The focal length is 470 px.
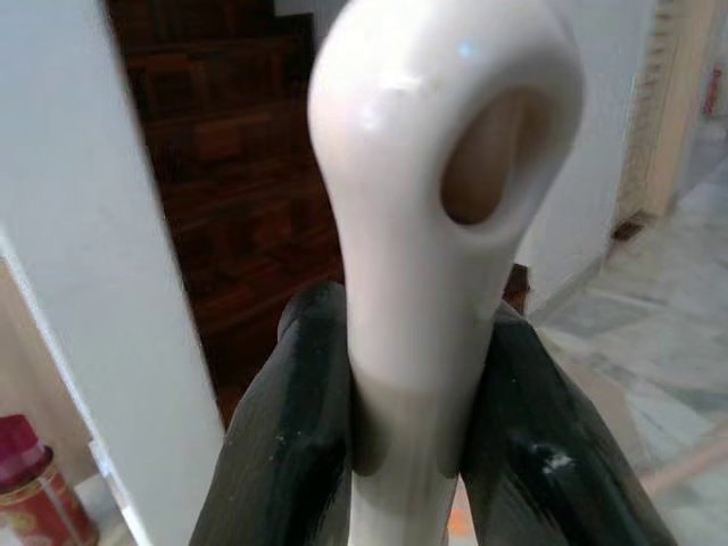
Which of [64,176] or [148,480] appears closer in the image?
[64,176]

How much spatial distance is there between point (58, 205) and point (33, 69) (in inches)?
4.76

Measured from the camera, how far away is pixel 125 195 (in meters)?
0.489

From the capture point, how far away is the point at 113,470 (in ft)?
1.927

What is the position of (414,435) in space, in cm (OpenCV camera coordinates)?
(0.7, 2.4, 6.9)

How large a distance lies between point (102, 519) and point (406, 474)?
1.089m

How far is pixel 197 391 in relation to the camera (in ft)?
2.055

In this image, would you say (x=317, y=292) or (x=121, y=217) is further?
(x=121, y=217)

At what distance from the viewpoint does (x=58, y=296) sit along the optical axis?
0.478 meters

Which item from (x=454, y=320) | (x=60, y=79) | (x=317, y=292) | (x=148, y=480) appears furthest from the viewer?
(x=148, y=480)

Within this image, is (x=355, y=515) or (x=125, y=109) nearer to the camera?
(x=355, y=515)

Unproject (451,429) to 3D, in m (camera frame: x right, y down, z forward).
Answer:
(0.013, 0.024, 0.071)

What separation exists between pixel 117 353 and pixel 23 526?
1.651 ft

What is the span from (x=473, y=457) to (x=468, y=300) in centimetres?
3.0

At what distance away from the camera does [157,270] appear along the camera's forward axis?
0.540 m

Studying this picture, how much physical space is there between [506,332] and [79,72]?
49.5 centimetres

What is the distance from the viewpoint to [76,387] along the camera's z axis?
0.520 meters

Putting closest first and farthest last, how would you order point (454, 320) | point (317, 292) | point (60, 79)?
point (454, 320), point (317, 292), point (60, 79)

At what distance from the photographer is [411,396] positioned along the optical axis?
0.211 ft

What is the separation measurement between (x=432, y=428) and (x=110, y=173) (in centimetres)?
50.3

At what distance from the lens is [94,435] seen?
0.558 m

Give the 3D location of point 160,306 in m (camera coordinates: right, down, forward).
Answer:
(-0.248, 0.041, 0.556)

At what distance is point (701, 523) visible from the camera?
2.707ft
